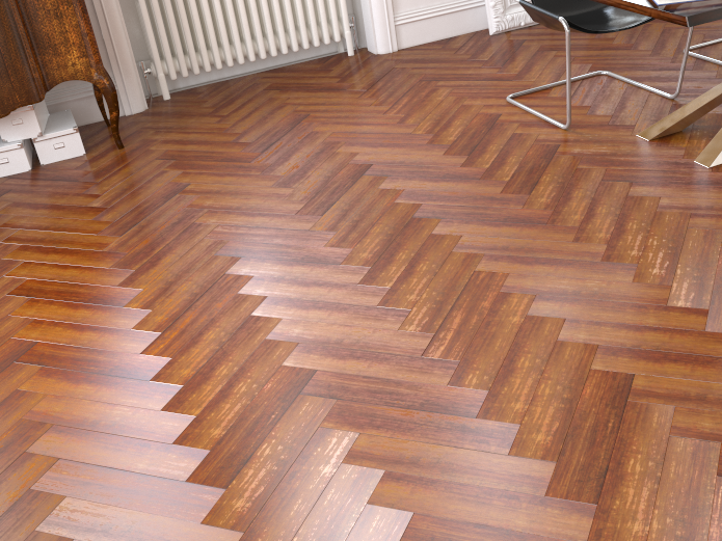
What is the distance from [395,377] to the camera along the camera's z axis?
2.87 meters

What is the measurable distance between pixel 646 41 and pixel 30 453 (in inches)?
173

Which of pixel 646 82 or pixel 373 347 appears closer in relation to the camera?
pixel 373 347

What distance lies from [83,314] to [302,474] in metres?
1.40

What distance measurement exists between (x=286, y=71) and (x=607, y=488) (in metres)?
4.39

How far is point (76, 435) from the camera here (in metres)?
2.85

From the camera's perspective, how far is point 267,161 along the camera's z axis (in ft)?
15.4

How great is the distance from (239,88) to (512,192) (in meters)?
2.54

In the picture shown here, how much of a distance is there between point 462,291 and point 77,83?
3.27 metres

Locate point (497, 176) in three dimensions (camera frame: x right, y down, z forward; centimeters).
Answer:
(61, -42, 413)

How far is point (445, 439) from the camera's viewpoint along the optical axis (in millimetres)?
2561

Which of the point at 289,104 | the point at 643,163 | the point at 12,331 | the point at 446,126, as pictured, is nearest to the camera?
the point at 12,331

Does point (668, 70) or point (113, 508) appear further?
point (668, 70)

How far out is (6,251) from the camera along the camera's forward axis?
4.16 m

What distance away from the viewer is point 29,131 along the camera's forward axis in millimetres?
5020

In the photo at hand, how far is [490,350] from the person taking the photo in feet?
9.58

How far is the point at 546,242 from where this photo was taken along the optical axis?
3506 millimetres

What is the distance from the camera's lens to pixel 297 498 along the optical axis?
2.44 metres

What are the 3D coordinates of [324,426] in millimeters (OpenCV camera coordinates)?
(-106, 458, 2699)

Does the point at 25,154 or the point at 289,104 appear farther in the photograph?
the point at 289,104

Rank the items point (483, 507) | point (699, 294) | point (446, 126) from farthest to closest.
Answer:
point (446, 126), point (699, 294), point (483, 507)

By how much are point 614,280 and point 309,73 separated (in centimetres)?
333

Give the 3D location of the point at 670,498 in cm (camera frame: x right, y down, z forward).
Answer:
(77, 57, 223)
